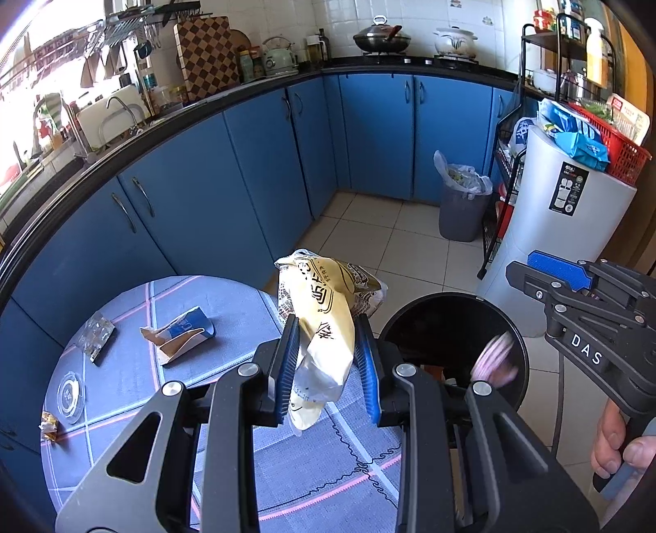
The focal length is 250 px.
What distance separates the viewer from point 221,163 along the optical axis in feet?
2.217

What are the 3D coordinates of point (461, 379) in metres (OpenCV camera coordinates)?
(0.277, 0.238, 0.430)

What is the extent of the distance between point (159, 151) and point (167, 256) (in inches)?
10.91

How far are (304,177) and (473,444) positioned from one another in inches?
46.58

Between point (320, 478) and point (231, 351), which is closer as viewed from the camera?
point (320, 478)

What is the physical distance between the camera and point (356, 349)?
10.0 centimetres

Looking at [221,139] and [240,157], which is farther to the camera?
[240,157]

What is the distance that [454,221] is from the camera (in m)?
1.079

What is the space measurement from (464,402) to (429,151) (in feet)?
4.257

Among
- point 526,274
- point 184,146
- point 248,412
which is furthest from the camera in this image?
point 184,146

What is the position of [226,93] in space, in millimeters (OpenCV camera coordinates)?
(-342, -579, 667)

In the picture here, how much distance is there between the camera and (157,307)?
29.7 cm

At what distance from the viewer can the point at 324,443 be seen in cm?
17.3

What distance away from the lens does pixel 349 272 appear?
115 mm

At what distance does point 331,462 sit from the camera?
0.161m

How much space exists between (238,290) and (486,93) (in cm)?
122.7

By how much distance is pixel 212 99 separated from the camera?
583mm

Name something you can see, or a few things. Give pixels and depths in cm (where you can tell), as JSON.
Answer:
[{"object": "grey lined bin", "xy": [463, 205], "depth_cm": 98.3}, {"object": "cloth-covered table", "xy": [205, 295], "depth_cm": 30.1}, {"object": "black bin", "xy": [521, 353], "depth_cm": 25.3}, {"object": "clear wrapper", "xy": [96, 336]}, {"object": "small yellow wrapper", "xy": [49, 424]}, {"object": "white appliance", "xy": [566, 230]}]
